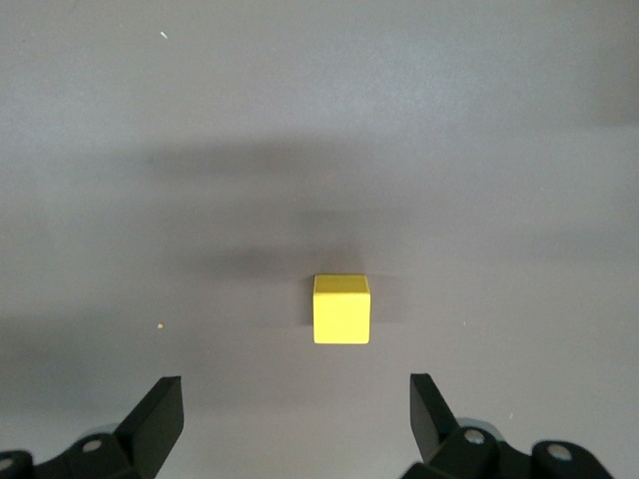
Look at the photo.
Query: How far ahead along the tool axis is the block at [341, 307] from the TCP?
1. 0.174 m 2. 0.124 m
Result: 1
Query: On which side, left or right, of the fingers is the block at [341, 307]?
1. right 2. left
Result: 1
